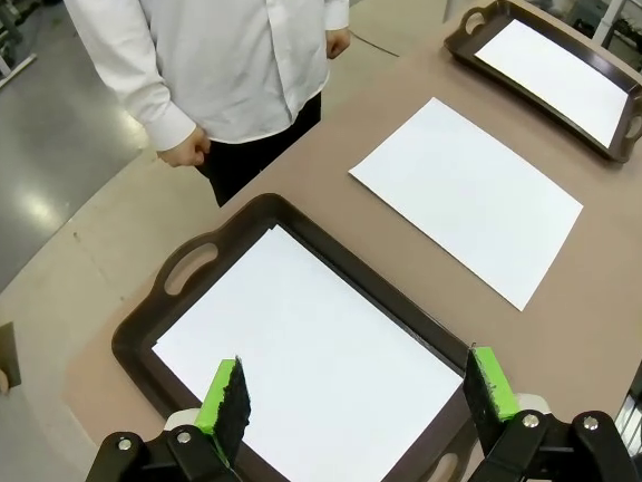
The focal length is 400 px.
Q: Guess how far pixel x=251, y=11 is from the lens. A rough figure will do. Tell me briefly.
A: From the lens, pixel x=251, y=11 is about 52 centimeters away.
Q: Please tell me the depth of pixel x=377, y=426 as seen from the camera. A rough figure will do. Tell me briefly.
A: Pixel x=377, y=426 is at a depth of 41 centimeters.
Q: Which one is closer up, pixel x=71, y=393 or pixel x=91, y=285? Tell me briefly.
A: In the depth comparison of pixel x=71, y=393 and pixel x=91, y=285, the closer one is pixel x=71, y=393.
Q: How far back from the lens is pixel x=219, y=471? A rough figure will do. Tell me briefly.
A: Pixel x=219, y=471 sits 8 centimeters from the camera.
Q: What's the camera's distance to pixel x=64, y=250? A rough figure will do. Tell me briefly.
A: Along the camera's viewing axis, pixel x=64, y=250 is 144 centimeters out.
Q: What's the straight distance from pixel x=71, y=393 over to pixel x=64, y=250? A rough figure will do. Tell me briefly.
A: The estimated distance from pixel x=64, y=250 to pixel x=71, y=393 is 126 centimeters.
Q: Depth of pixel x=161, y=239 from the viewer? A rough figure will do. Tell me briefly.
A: The depth of pixel x=161, y=239 is 145 centimeters.
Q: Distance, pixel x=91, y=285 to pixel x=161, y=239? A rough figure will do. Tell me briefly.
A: The estimated distance from pixel x=161, y=239 to pixel x=91, y=285 is 33 centimeters.
